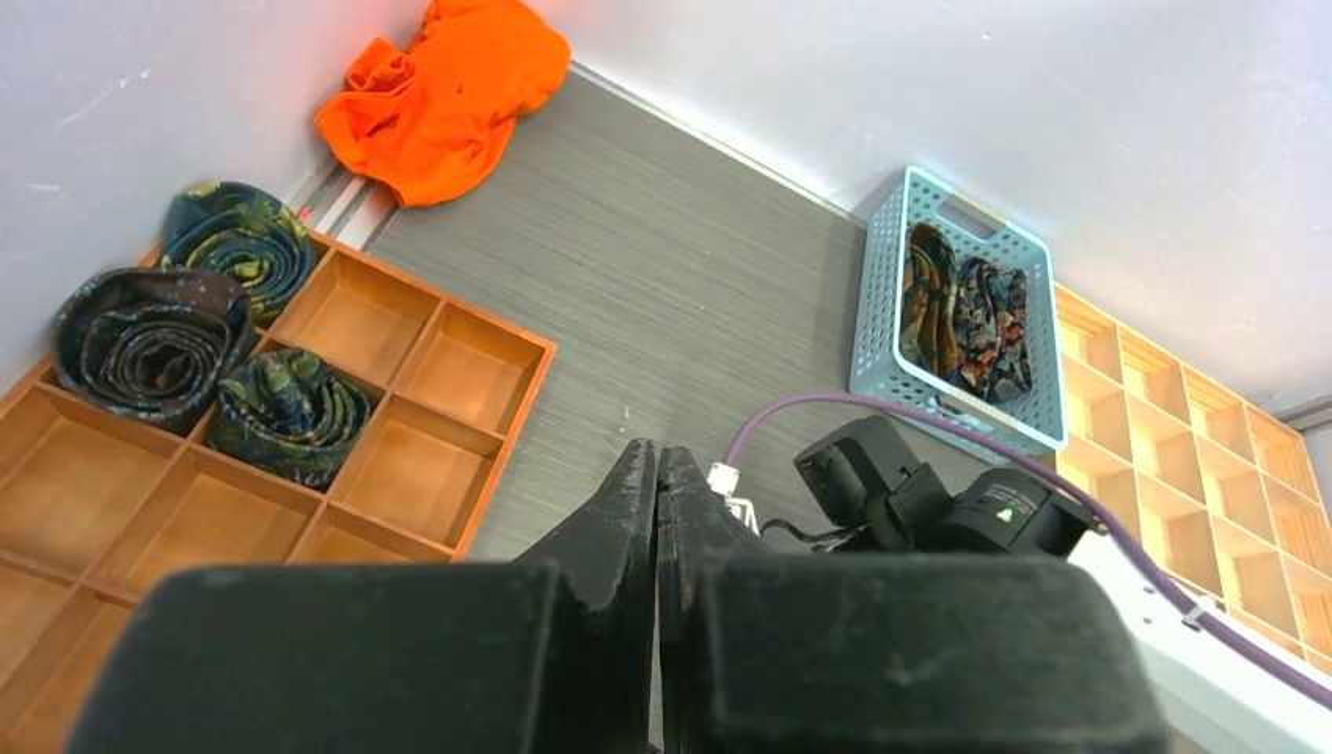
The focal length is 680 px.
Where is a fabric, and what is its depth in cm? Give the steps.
Position in the image: (432, 102)
Edge pixels: (377, 40), (506, 142)
Size in pixels = √((506 − 377)² + (142 − 40)²) = 164 px
Physical size ≈ 14.1 cm
Depth = focal length × physical size / size in pixels = 680 × 14.1 / 164 = 58.5 cm
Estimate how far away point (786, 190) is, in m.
0.789
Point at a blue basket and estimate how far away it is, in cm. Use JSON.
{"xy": [946, 401], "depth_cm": 63.5}
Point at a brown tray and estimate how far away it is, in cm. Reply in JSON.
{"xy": [131, 506], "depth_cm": 39.9}
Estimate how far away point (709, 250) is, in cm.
69.5
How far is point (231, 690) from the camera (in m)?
0.031
